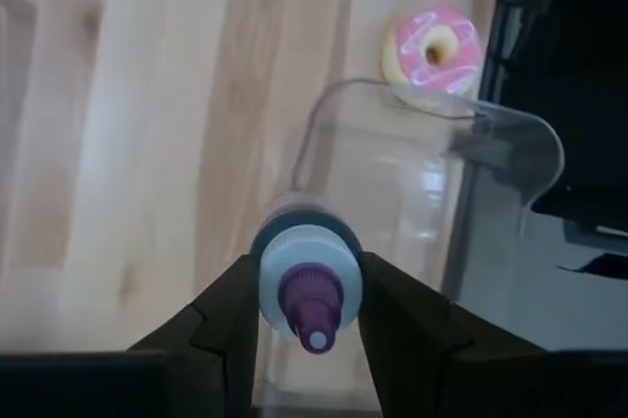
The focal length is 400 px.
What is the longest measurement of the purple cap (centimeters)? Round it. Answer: 2 cm
